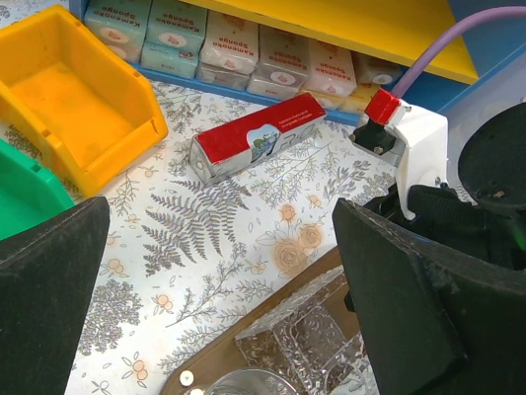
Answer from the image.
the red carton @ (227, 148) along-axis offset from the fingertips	20.8 centimetres
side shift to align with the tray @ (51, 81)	20.6 centimetres left
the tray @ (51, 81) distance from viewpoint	45.7 centimetres
